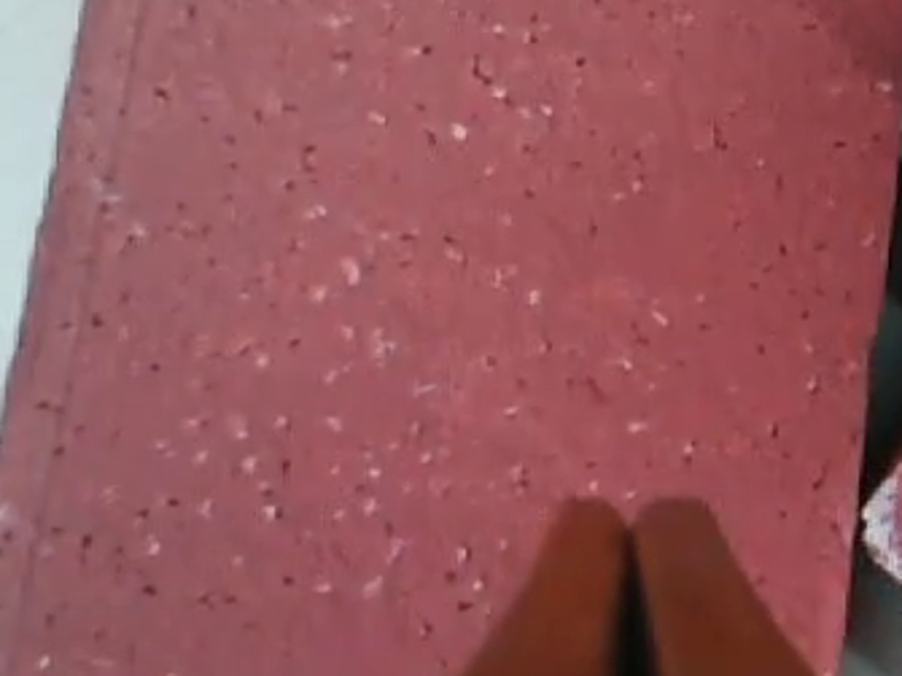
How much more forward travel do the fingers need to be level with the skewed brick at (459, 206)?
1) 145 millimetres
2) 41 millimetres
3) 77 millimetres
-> 3
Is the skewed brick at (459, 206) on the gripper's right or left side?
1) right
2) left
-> 2
